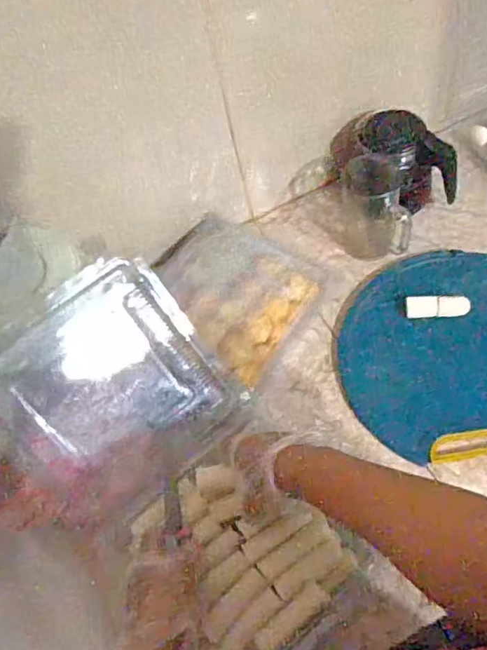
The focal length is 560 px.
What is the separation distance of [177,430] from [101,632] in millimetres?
217

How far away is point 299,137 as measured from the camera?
84.2cm

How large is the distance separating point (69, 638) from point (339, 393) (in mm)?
398

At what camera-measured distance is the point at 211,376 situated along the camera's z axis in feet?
2.14

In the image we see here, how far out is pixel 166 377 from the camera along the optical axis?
25.45 inches

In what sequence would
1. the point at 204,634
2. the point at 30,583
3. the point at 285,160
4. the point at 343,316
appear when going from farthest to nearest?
the point at 285,160
the point at 343,316
the point at 30,583
the point at 204,634

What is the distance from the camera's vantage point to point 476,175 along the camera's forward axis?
0.87 m

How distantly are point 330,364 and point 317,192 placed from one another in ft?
1.07

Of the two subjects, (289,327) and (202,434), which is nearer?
(202,434)

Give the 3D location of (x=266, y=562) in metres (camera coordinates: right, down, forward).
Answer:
(0.024, 0.241, 0.568)

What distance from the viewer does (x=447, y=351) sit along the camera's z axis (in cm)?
69.4

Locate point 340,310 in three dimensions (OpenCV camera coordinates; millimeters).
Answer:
(132, -20, 751)

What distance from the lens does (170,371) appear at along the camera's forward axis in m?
0.65

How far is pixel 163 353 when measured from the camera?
0.64 meters

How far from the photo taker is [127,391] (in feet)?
2.10

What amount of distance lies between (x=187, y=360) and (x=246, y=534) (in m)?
0.20

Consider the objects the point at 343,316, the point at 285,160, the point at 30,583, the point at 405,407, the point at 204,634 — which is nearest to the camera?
the point at 204,634

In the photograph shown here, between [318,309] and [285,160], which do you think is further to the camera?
[285,160]

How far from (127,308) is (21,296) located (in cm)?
12.6

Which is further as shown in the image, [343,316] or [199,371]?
[343,316]

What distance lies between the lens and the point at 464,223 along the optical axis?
825 millimetres

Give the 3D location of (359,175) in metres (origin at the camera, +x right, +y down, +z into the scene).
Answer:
(0.168, -0.215, 0.801)

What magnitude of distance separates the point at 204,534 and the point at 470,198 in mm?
631
